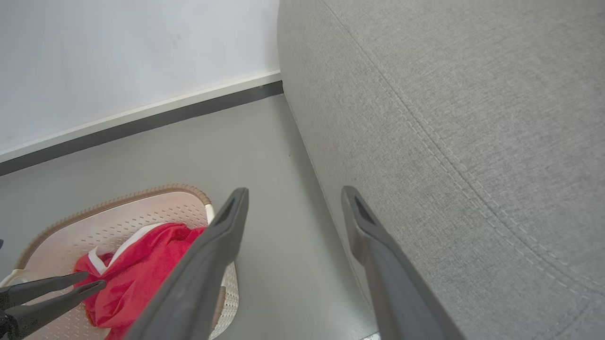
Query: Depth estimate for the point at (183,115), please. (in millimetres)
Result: 601 mm.
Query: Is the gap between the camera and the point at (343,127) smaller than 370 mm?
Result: Yes.
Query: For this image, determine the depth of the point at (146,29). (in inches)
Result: 17.0 in.
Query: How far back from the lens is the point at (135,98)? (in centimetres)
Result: 53.4 cm.
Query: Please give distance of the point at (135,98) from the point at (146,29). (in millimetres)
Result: 168 mm.
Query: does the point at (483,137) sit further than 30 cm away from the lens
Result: No.
